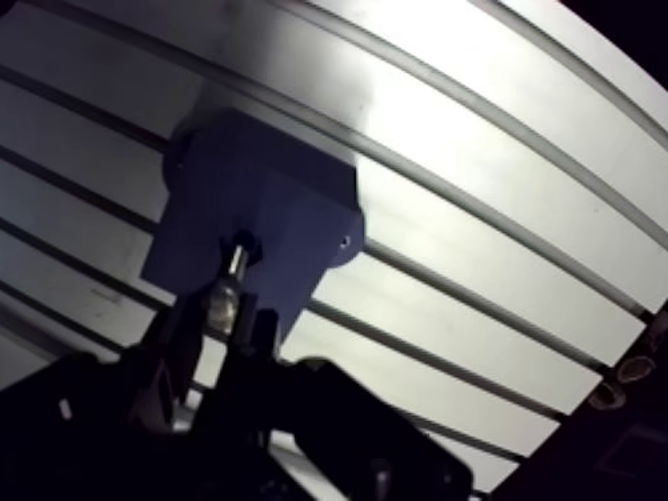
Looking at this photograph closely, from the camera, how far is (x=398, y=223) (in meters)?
0.283

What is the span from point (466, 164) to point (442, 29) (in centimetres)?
7.3

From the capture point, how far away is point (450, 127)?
0.260m

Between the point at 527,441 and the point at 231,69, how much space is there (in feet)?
1.087

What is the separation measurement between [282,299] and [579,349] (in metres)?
0.227

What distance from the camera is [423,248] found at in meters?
0.289

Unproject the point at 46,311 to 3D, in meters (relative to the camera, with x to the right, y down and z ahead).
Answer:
(-0.206, 0.043, 0.323)

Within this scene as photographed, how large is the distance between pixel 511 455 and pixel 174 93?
0.354 metres

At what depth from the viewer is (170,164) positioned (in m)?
0.263

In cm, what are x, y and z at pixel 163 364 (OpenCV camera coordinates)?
(-4.6, 3.1, 13.0)

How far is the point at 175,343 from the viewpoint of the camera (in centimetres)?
14.1

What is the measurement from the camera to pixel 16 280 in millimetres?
308

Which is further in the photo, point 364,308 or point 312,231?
point 364,308

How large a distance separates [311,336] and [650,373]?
67.07 inches

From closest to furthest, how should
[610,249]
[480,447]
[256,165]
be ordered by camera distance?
1. [256,165]
2. [610,249]
3. [480,447]

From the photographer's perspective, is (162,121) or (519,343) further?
(519,343)

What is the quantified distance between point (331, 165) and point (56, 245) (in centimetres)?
18.8

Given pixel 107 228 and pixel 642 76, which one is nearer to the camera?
pixel 642 76

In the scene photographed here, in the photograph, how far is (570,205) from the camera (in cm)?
27.5

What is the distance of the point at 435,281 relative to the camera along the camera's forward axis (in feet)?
1.001

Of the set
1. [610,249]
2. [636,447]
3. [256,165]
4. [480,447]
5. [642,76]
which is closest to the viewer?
[256,165]

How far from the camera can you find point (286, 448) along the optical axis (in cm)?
35.3

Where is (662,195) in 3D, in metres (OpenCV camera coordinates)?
(0.204, -0.035, 0.268)
